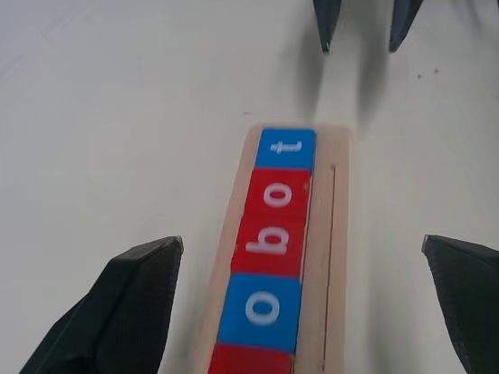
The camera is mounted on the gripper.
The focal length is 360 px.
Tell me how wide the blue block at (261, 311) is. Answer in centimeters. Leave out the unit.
2.7

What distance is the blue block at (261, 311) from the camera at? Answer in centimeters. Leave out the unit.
12.6

